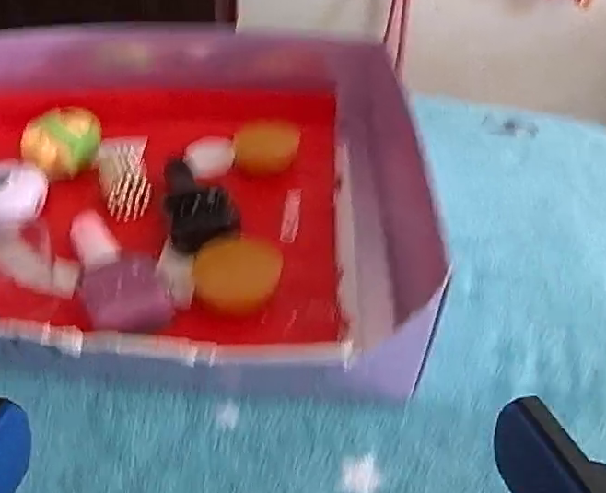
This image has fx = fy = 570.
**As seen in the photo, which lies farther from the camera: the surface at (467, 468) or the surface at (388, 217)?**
surface at (388, 217)

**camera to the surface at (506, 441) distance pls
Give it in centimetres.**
10.3

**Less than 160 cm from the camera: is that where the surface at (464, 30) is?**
Yes.

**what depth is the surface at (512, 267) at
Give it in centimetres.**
26.7

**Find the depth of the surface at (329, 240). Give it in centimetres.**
27.0

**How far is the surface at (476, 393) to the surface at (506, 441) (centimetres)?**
10.8

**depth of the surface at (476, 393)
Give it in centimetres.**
20.6

